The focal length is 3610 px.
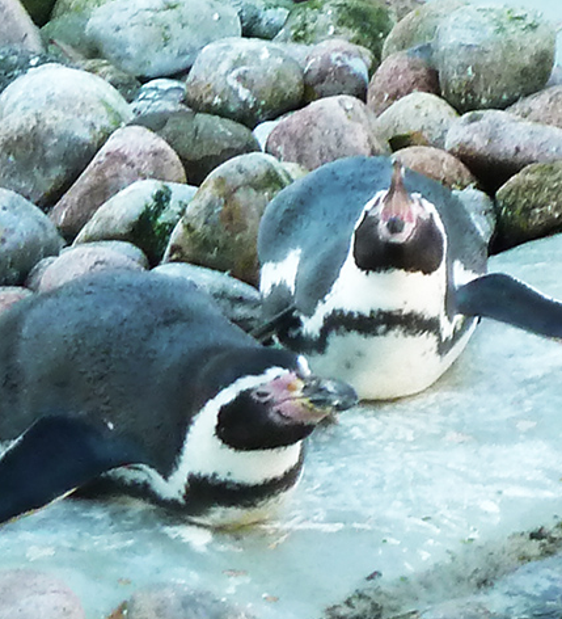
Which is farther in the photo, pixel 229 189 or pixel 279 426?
pixel 229 189

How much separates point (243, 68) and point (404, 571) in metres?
4.48

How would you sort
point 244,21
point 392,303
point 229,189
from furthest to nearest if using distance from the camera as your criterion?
point 244,21, point 229,189, point 392,303

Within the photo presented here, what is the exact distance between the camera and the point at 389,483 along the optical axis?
20.7 ft

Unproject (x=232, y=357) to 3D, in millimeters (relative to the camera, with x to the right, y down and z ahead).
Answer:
(-77, 76, 5704)

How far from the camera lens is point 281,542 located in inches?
232

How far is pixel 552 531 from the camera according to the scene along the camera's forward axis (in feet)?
20.1

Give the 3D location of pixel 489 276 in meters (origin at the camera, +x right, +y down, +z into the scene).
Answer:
(0.41, -0.07, 7.17)

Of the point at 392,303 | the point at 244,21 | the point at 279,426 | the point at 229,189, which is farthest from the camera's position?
the point at 244,21

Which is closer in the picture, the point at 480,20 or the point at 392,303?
the point at 392,303

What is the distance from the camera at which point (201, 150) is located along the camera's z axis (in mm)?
9376

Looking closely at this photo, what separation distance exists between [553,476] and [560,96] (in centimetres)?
340

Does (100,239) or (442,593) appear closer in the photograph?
(442,593)

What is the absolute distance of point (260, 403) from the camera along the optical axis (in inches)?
219

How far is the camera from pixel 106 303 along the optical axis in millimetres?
6297

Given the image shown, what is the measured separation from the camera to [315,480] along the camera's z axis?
632cm

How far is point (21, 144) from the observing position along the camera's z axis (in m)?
9.49

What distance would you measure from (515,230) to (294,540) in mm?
3068

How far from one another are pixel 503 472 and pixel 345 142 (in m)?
2.76

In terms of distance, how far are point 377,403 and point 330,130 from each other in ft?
7.19

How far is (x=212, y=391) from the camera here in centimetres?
566

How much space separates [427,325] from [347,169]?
0.94 meters

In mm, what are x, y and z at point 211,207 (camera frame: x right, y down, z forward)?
(-156, -228, 8115)
